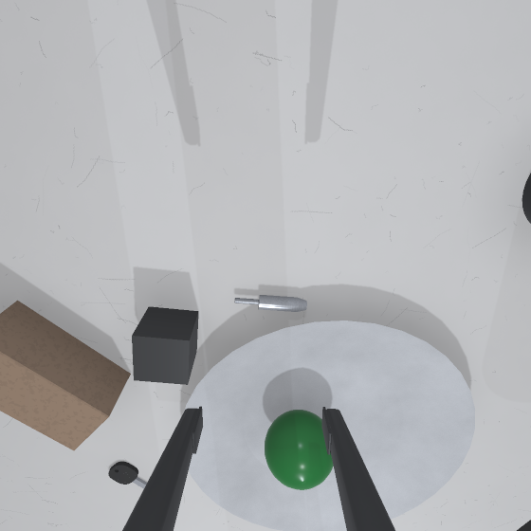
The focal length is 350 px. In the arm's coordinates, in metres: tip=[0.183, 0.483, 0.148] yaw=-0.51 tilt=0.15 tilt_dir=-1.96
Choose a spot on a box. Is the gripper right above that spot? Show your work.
Box: at (54, 378)
Where the gripper would land: (261, 304)
Offset right in the picture: about -0.141 m
Offset up in the picture: about -0.039 m
Picture right, in the arm's axes = (cos(yaw), sin(yaw)) = (cos(-0.51), sin(-0.51)) = (0.873, -0.488)
Picture up, in the arm's axes = (-sin(yaw), cos(yaw)) = (0.488, 0.873)
Move = offset right * picture right + offset up * picture up = -0.141 * (0.873, -0.488) + (-0.039) * (0.488, 0.873) = (-0.142, 0.035) m
Target = tip + move = (0.183, 0.483) + (-0.142, 0.035) = (0.041, 0.518) m
Distance to move = sqrt((-0.142)^2 + 0.035^2) = 0.146 m
Lined up (within 0.02 m)? 0.146 >= 0.02, so no
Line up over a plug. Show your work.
Plug: at (276, 302)
Where the gripper would land: (261, 304)
Offset right in the picture: about 0.010 m
Offset up in the picture: about 0.000 m
Picture right, in the arm's axes = (cos(yaw), sin(yaw)) = (cos(-0.51), sin(-0.51)) = (0.873, -0.488)
Picture up, in the arm's axes = (-sin(yaw), cos(yaw)) = (0.488, 0.873)
Move = offset right * picture right + offset up * picture up = 0.010 * (0.873, -0.488) + 0.000 * (0.488, 0.873) = (0.009, -0.005) m
Target = tip + move = (0.183, 0.483) + (0.009, -0.005) = (0.192, 0.478) m
Distance to move = sqrt(0.009^2 + (-0.005)^2) = 0.010 m
Already lined up (within 0.02 m)? 0.010 < 0.02, so yes
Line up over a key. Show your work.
Key: at (125, 474)
Where the gripper would land: (261, 304)
Offset right in the picture: about -0.131 m
Offset up in the picture: about -0.189 m
Picture right, in the arm's axes = (cos(yaw), sin(yaw)) = (cos(-0.51), sin(-0.51)) = (0.873, -0.488)
Picture up, in the arm's axes = (-sin(yaw), cos(yaw)) = (0.488, 0.873)
Move = offset right * picture right + offset up * picture up = -0.131 * (0.873, -0.488) + (-0.189) * (0.488, 0.873) = (-0.207, -0.101) m
Target = tip + move = (0.183, 0.483) + (-0.207, -0.101) = (-0.024, 0.382) m
Distance to move = sqrt((-0.207)^2 + (-0.101)^2) = 0.230 m
Already lined up (within 0.02 m)? 0.230 >= 0.02, so no
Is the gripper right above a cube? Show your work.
Cube: at (165, 345)
Where the gripper would land: (261, 304)
Offset right in the picture: about -0.064 m
Offset up in the picture: about -0.016 m
Picture right, in the arm's axes = (cos(yaw), sin(yaw)) = (cos(-0.51), sin(-0.51)) = (0.873, -0.488)
Picture up, in the arm's axes = (-sin(yaw), cos(yaw)) = (0.488, 0.873)
Move = offset right * picture right + offset up * picture up = -0.064 * (0.873, -0.488) + (-0.016) * (0.488, 0.873) = (-0.064, 0.017) m
Target = tip + move = (0.183, 0.483) + (-0.064, 0.017) = (0.119, 0.500) m
Distance to move = sqrt((-0.064)^2 + 0.017^2) = 0.066 m
Lined up (within 0.02 m)? 0.066 >= 0.02, so no
